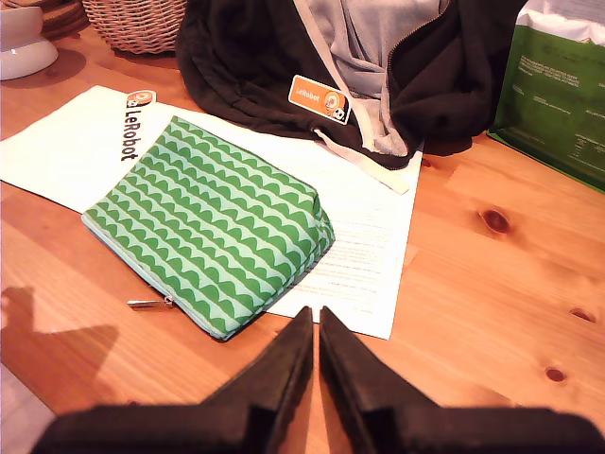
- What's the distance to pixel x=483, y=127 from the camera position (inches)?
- 19.3 in
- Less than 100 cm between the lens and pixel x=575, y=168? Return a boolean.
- True
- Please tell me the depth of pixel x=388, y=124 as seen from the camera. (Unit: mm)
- 493 mm
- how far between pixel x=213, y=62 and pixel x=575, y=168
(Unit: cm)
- 45.9 cm
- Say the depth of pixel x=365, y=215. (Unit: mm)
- 426 mm
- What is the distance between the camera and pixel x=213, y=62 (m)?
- 0.584 m
